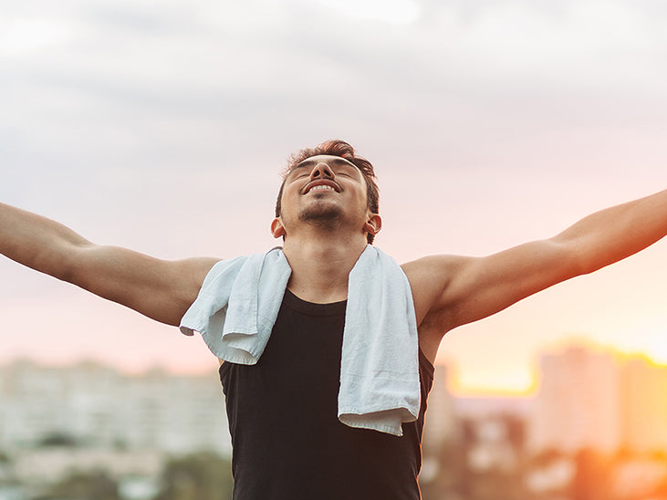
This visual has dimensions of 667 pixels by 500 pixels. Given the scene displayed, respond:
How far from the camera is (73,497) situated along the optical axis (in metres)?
53.0

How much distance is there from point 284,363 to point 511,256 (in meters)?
0.74

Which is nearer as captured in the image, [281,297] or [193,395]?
[281,297]

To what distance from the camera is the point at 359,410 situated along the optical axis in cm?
305

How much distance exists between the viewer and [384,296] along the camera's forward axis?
321cm

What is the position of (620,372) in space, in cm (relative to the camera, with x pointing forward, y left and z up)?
(6718, -1664, -711)

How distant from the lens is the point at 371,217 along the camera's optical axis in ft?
12.1

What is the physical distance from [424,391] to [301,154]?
93 cm

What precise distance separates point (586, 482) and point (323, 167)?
60.3m

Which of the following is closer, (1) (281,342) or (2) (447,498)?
(1) (281,342)

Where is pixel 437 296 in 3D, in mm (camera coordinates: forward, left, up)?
(3393, -305, -138)

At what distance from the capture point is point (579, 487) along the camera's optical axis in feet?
198

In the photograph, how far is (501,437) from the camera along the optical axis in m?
71.0

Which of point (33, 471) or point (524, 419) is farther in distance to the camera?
point (524, 419)

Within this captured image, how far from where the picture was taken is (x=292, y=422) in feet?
10.3

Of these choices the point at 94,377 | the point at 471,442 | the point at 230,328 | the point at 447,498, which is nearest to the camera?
the point at 230,328

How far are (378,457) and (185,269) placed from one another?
803 millimetres

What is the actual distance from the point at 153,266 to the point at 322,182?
1.83ft

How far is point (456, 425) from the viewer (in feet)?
219

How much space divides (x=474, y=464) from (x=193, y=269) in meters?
58.1

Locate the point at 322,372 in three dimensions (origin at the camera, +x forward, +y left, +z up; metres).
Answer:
(3.18, 0.03, -0.34)

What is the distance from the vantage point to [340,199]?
339 cm

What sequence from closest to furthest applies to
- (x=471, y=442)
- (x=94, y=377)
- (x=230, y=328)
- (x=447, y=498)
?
1. (x=230, y=328)
2. (x=447, y=498)
3. (x=471, y=442)
4. (x=94, y=377)
